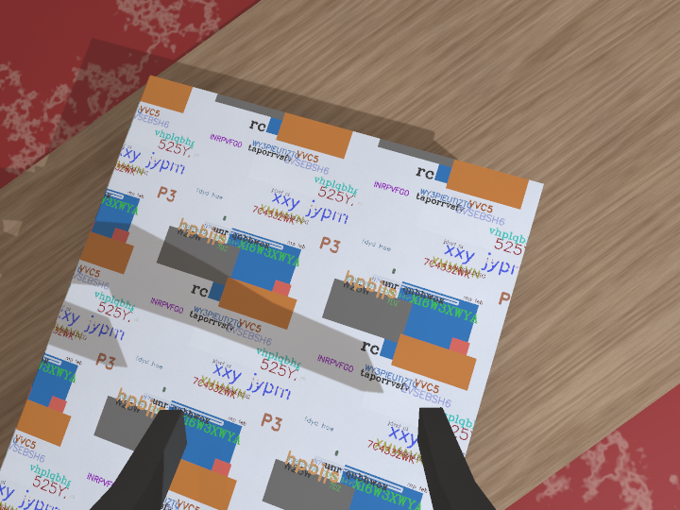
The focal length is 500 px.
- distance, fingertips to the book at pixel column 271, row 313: 4.3 cm
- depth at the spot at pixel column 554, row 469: 18.8 cm
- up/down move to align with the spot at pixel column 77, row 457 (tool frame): down 2.8 cm
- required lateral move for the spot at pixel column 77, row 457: left
